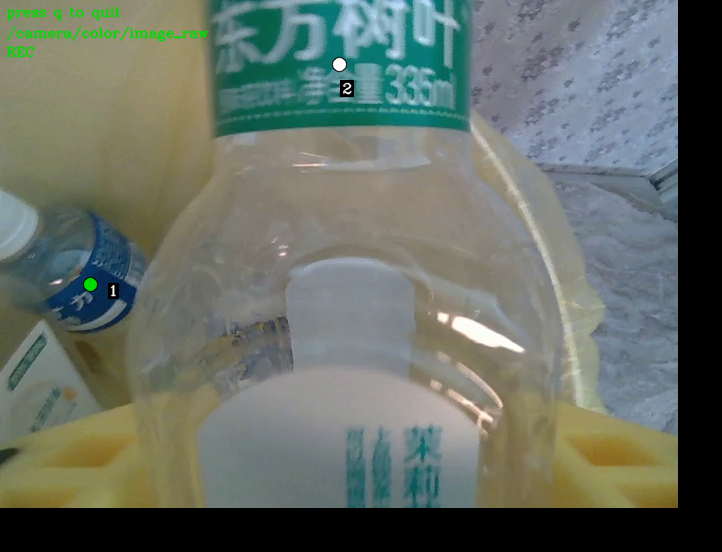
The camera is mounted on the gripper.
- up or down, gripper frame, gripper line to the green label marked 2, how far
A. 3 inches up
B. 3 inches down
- A
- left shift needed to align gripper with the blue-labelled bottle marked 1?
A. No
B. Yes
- B
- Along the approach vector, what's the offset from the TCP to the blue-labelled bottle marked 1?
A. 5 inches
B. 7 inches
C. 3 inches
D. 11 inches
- A
